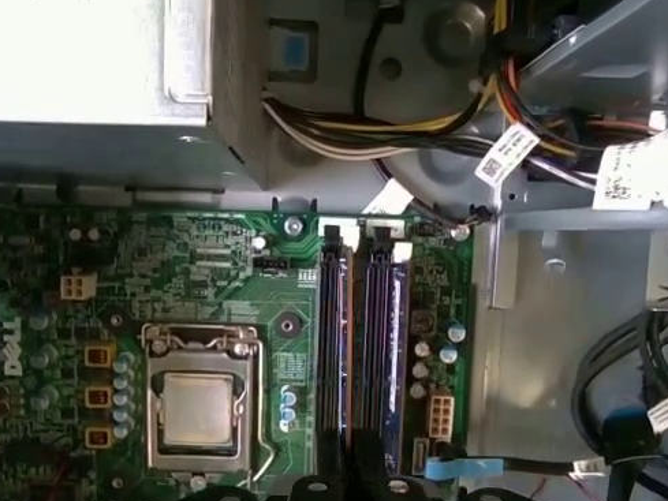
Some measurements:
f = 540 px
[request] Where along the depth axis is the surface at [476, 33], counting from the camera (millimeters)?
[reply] 247
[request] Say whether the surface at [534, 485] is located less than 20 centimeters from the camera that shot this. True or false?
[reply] false
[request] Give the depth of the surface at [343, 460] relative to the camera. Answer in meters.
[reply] 0.139
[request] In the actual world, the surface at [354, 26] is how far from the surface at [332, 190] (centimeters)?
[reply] 7.1
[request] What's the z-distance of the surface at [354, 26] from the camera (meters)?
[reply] 0.242
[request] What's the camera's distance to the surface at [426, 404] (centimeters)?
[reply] 23.2
